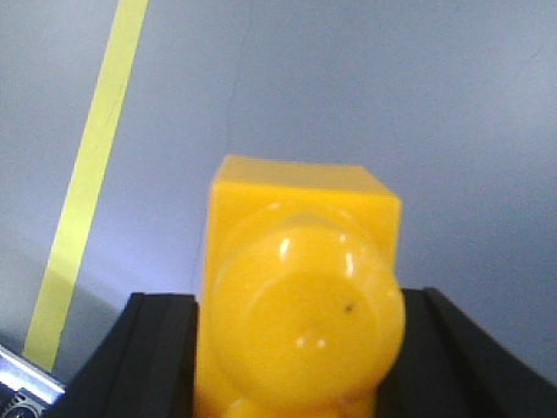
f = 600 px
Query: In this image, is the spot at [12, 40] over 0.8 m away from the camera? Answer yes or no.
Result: yes
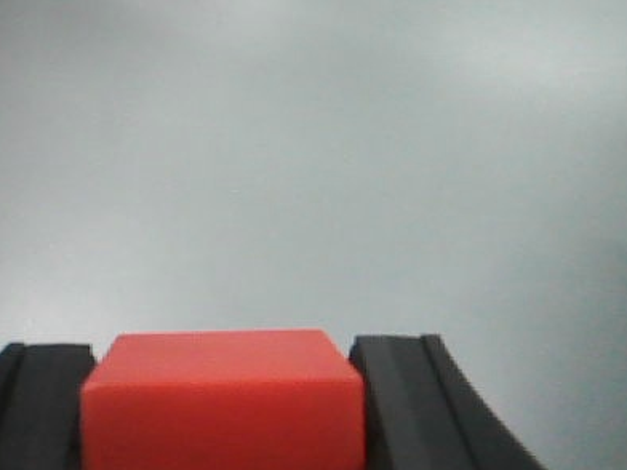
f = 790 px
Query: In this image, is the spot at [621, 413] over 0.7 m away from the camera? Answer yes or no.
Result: yes
